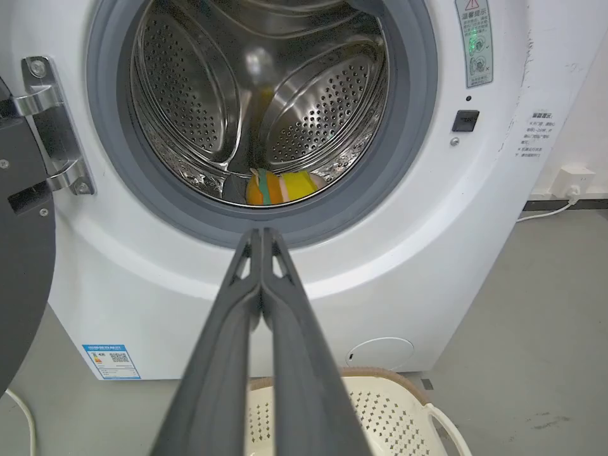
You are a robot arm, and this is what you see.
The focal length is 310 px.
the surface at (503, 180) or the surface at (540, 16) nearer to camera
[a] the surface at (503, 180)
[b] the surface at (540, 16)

[b]

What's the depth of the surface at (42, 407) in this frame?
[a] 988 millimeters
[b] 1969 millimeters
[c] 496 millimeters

[c]

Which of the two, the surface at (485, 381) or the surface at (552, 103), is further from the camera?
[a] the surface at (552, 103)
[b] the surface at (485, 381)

[b]

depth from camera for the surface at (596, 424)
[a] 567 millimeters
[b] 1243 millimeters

[a]

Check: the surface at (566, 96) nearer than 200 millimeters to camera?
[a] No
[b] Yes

[a]

